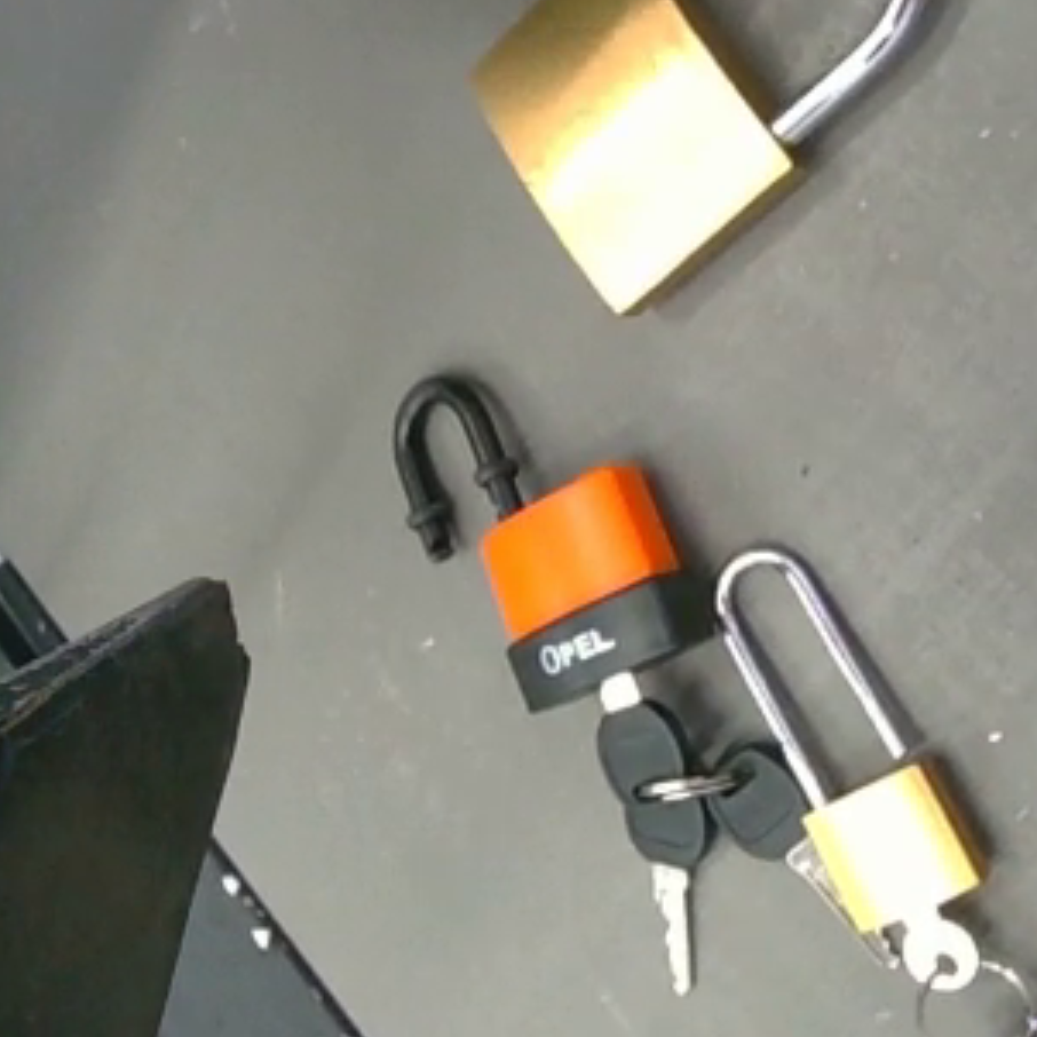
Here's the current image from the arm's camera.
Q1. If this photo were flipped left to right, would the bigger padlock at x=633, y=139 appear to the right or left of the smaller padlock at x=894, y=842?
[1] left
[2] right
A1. 2

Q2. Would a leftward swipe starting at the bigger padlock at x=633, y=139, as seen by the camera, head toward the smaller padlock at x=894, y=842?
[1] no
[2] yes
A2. 1

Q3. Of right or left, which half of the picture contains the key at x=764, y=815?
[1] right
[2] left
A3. 1

